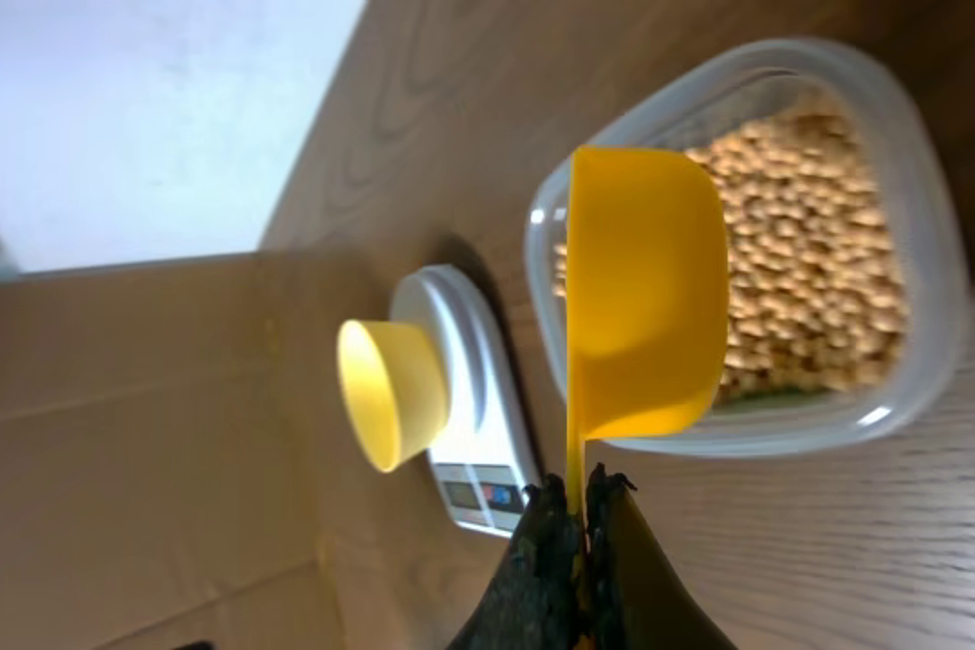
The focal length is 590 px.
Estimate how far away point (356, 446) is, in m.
0.799
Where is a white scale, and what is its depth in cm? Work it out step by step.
Location: (484, 468)
Edge pixels: (429, 268), (502, 534)
Apparent size = sqrt((502 - 429)^2 + (534 - 268)^2) = 276 px
True size ≈ 21.6 cm
Depth = focal length * true size / apparent size = 590 * 21.6 / 276 = 46.2 cm
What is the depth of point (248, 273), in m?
1.133
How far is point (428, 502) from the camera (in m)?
0.621
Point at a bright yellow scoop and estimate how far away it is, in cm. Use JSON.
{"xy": [645, 217], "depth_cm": 10.2}
